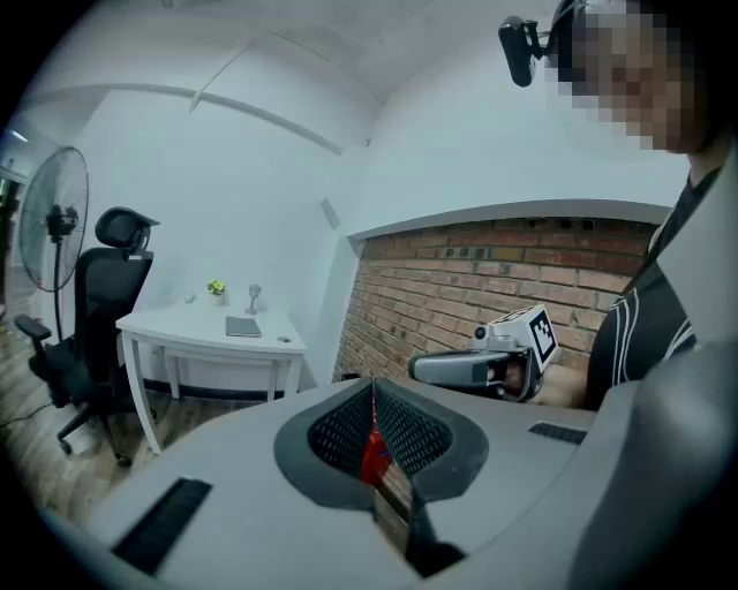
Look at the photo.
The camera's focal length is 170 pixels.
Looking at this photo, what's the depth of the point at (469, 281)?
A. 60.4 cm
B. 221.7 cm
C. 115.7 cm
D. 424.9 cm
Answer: A
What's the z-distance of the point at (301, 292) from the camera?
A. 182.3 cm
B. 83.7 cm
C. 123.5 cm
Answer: C
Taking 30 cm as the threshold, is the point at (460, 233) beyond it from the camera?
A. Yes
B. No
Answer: A
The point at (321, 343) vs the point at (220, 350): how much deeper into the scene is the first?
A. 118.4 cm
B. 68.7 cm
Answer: B
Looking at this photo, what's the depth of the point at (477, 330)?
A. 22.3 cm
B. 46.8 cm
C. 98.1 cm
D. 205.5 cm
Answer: A
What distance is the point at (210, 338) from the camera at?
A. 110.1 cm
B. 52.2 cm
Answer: B
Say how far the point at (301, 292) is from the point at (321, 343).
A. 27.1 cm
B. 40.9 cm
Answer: B
